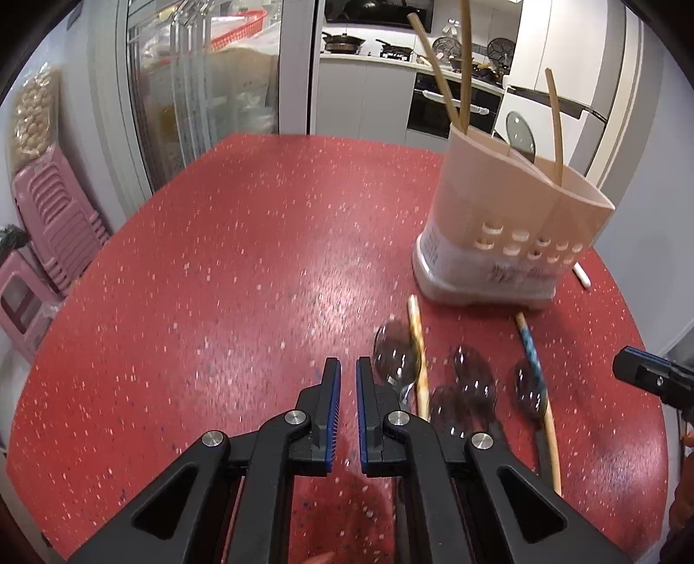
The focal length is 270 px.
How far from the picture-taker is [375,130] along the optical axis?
1.708m

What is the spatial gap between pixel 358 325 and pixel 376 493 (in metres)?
0.147

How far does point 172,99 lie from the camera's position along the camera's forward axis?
50.8cm

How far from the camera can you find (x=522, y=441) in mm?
176

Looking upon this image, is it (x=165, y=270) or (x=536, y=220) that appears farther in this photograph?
(x=165, y=270)

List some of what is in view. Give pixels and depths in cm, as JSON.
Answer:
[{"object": "beige divided utensil holder", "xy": [512, 230], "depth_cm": 18.4}]

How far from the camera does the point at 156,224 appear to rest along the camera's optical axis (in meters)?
0.320

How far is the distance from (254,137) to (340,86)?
4.860 feet

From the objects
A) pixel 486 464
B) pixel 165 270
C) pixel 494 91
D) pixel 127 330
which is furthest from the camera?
pixel 494 91

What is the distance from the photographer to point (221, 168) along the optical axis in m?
0.435

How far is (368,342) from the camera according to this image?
23.2 centimetres

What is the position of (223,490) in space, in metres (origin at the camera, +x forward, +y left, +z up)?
(0.052, 0.034, -0.052)

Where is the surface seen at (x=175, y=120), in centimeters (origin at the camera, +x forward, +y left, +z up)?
(57.0, 54.9, 55.4)

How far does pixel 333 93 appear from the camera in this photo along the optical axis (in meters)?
1.556

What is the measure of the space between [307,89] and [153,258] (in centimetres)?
47.3

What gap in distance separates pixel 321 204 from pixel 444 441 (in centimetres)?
35.0

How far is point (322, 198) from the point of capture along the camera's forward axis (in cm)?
37.4

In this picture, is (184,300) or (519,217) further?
(184,300)
